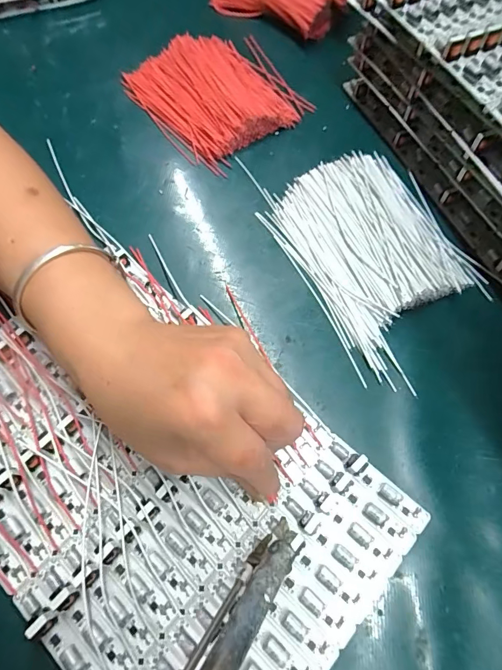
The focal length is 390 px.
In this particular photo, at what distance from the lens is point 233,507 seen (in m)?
0.23

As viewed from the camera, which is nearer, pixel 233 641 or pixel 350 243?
pixel 233 641

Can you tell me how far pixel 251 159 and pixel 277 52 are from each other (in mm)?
196

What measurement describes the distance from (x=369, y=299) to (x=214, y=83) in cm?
27.3

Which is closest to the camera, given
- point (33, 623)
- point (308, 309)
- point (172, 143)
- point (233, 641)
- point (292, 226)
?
point (233, 641)

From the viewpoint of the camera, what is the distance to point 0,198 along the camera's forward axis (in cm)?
22.8

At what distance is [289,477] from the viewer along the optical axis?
242 mm

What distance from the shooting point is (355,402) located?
0.864ft

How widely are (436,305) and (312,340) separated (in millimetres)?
100

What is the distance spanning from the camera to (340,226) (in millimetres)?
319

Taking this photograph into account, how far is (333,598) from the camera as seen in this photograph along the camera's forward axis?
0.21 m

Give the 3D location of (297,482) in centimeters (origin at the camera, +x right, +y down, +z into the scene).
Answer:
(2.9, 9.3, 24.1)

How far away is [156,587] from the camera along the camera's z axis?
0.21 meters

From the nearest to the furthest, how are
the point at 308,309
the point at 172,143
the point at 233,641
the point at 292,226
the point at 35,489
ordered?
the point at 233,641
the point at 35,489
the point at 308,309
the point at 292,226
the point at 172,143

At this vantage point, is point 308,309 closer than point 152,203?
Yes

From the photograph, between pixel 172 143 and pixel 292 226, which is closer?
pixel 292 226

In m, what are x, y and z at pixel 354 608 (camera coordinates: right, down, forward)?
(0.058, 0.152, 0.211)

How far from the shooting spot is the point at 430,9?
0.32 meters

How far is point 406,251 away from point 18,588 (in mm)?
340

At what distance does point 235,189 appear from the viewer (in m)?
0.35

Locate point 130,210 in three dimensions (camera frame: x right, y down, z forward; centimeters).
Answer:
(-10.4, -10.7, 33.9)

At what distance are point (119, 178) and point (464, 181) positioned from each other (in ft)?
0.95

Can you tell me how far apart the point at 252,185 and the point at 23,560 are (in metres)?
0.32
